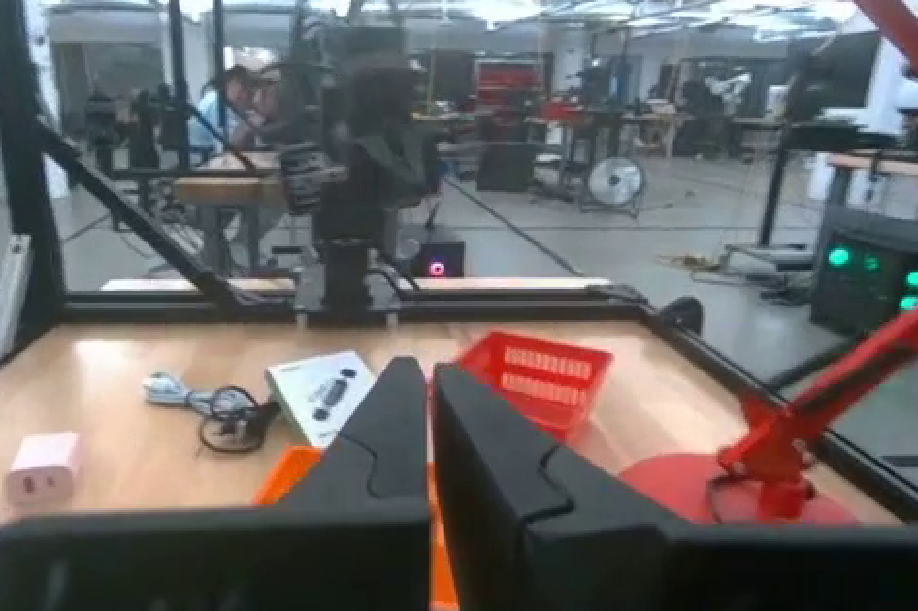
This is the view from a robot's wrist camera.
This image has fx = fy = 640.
how much the gripper must go left-right, up-down and front-back for touching the white power adapter at pixel 39,483? Use cm. Answer: 24 cm to the left; 21 cm down; 26 cm forward
